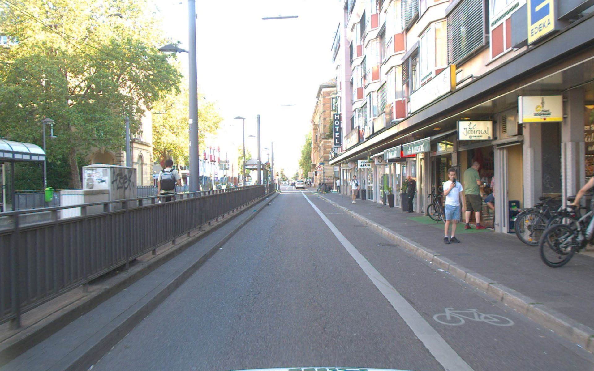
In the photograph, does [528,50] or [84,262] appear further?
[528,50]

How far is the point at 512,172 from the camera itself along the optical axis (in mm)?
12959

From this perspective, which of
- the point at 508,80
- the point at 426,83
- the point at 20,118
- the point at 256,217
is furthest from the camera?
the point at 20,118

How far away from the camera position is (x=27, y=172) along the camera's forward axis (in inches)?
1818

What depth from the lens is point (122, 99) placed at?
47817 mm

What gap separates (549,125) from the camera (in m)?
11.2

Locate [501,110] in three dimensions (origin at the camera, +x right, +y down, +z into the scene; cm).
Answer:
(501, -173, 1255)

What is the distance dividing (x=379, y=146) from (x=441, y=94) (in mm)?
15200

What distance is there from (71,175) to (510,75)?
5397 centimetres

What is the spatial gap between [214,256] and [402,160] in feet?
53.5

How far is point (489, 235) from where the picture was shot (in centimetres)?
1192

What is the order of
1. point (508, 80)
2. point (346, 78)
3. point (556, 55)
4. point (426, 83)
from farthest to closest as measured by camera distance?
1. point (346, 78)
2. point (426, 83)
3. point (508, 80)
4. point (556, 55)

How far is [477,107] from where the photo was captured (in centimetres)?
1346

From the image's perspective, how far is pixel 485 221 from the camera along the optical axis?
14.5 metres

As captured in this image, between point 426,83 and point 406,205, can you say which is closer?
point 426,83

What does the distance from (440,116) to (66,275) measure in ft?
39.3

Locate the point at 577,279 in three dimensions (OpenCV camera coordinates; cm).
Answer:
(390, 131, 708)

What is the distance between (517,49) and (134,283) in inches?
351

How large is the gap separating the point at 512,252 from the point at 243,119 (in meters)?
19.1

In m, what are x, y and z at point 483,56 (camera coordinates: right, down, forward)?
(5.04, -3.34, 13.88)

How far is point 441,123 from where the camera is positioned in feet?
55.4

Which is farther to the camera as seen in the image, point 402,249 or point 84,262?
point 402,249

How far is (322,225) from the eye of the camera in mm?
17151
